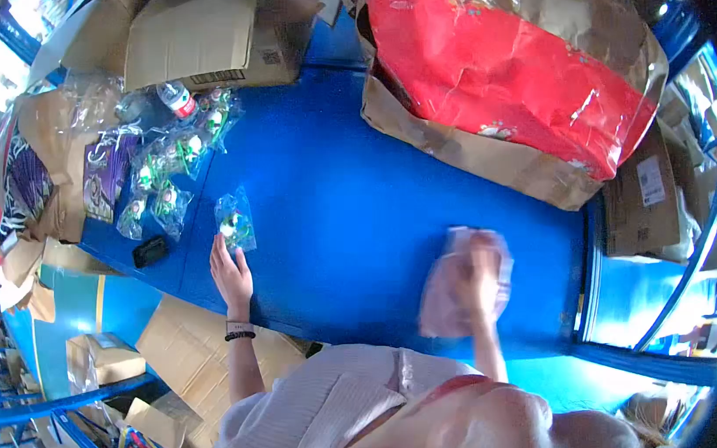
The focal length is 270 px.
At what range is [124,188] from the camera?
50.3 centimetres

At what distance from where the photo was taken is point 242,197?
490 mm

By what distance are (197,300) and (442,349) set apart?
22.91 inches

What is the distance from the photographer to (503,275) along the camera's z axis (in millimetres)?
462

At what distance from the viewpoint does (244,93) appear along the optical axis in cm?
55.3

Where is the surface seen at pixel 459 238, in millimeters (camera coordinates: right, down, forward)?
(202, 30, 509)

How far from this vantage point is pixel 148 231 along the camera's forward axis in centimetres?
49.9

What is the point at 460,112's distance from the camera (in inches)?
13.99

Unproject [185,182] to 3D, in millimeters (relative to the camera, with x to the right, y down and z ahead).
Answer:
(-394, -95, 520)

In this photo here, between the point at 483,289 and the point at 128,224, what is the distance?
823 millimetres

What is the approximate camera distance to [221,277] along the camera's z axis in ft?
1.490

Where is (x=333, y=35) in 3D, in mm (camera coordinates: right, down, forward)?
(-53, -459, 537)

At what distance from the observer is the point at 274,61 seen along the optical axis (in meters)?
0.546

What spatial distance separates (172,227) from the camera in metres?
0.490
